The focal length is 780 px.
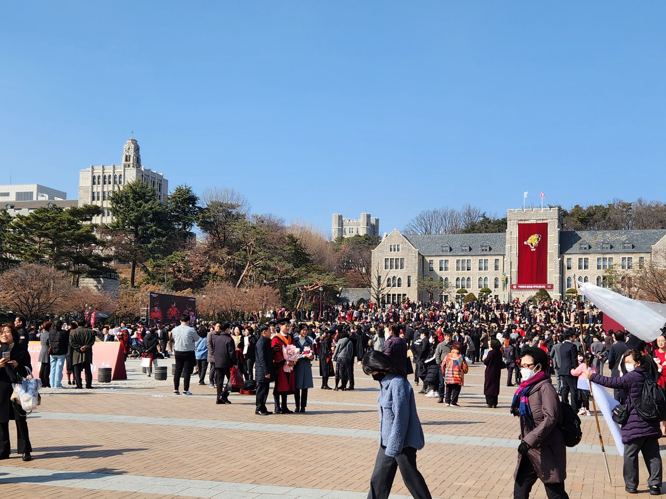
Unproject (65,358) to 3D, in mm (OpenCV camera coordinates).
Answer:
(-6568, 2725, 19553)

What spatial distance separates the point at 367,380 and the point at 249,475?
15.6m

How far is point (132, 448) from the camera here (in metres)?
10.4

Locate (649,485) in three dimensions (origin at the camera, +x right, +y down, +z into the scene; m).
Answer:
(3.48, 2.59, 8.26)

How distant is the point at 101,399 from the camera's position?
16.6m

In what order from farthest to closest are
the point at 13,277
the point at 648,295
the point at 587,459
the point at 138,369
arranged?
the point at 13,277 → the point at 648,295 → the point at 138,369 → the point at 587,459

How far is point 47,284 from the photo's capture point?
1930 inches

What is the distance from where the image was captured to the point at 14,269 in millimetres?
52467

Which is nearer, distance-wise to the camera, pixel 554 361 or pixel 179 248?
pixel 554 361

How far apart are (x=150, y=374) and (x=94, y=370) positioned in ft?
5.25

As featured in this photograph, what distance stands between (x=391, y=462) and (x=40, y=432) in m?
7.43

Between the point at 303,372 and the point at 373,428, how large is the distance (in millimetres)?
2555

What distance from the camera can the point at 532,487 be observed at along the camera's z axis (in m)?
7.08

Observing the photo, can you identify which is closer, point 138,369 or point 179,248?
point 138,369

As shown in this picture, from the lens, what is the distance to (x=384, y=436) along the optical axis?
6.37 metres

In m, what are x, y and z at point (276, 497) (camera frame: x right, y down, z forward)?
(-0.56, 2.49, 7.74)

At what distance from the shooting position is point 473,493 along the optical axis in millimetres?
8025

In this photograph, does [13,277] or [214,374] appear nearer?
[214,374]

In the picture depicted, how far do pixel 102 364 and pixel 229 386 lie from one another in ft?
21.1

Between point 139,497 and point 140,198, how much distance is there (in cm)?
6694

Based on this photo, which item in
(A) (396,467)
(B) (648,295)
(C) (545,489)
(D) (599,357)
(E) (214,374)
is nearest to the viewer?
(A) (396,467)

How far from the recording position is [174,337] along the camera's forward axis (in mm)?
17499

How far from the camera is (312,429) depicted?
1259 cm
